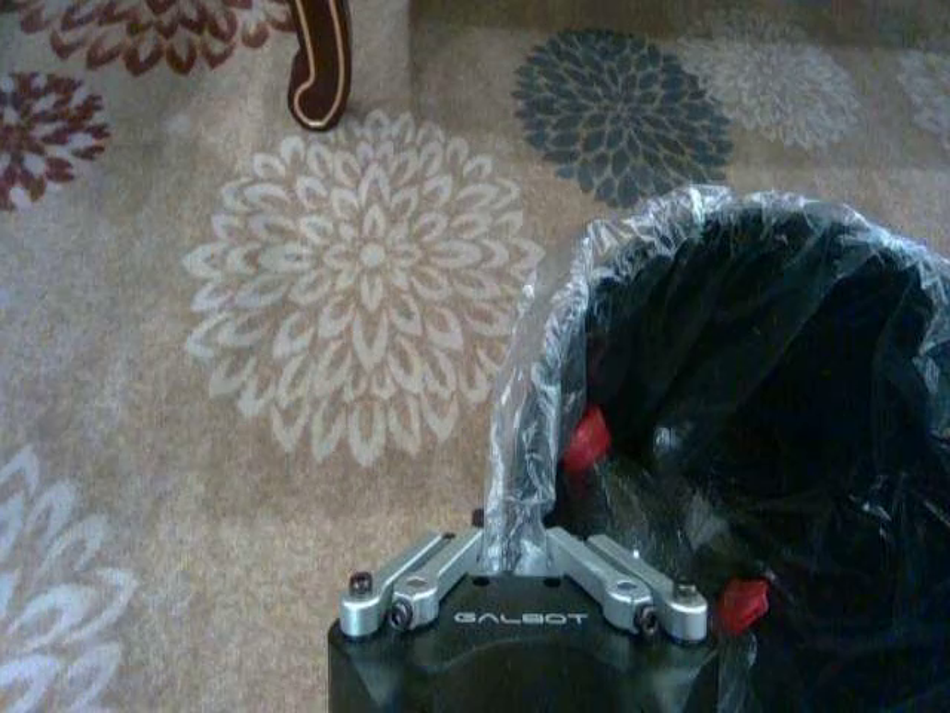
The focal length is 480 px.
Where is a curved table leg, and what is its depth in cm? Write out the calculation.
Position in the image: (318, 92)
Endpoints: (293, 65), (351, 65)
Size in the image = 351 − 293 = 58 px
Physical size ≈ 8.1 cm
Distance = focal length × physical size ÷ size in the image = 480 × 8.1 ÷ 58 = 67.0 cm
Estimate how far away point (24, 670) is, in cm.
40.0
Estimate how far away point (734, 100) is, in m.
0.851
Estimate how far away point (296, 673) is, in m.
0.419
